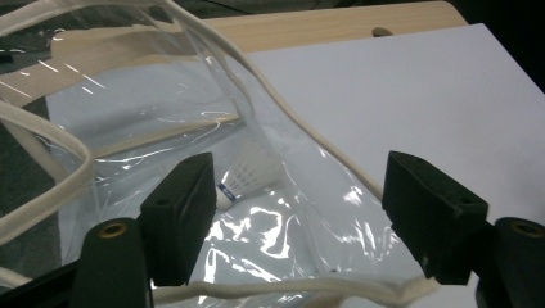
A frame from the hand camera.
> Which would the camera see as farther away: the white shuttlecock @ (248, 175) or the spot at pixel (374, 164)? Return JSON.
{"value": "spot at pixel (374, 164)"}
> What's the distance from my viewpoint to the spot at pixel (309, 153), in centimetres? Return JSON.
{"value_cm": 36.7}
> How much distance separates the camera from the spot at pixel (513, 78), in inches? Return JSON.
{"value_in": 21.1}
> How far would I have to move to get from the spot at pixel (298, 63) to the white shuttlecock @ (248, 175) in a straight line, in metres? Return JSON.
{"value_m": 0.220}
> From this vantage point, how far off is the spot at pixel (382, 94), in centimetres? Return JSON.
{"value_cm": 44.2}
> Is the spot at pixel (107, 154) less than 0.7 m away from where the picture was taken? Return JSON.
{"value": true}
